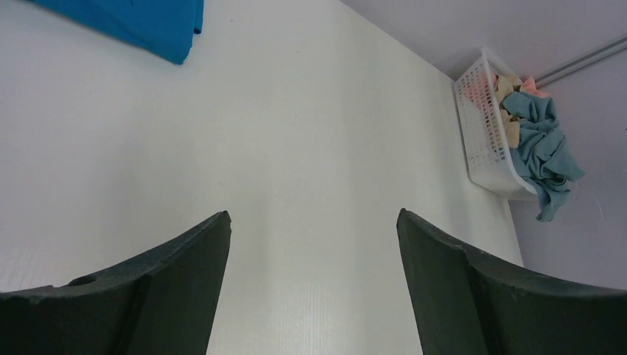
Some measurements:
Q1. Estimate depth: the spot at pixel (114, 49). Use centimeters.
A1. About 31.1 centimeters

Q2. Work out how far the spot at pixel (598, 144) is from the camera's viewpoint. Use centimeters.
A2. About 74.1 centimeters

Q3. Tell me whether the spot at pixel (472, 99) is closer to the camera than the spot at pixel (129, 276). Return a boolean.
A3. False

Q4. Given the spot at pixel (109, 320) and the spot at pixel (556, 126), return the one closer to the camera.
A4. The spot at pixel (109, 320)

